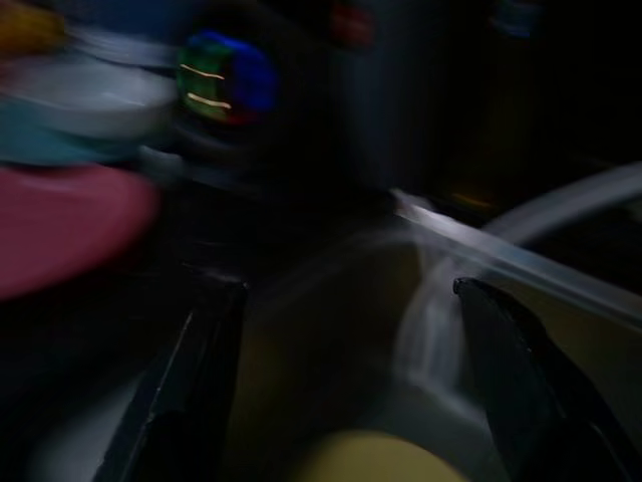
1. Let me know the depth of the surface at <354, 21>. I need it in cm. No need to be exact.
37 cm
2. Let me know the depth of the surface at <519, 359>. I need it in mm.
77 mm
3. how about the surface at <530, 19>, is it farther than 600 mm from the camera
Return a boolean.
false
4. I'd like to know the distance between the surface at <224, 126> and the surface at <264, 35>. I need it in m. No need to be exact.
0.09 m
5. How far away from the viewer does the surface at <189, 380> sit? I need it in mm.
68 mm
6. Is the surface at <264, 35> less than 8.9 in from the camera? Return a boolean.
false
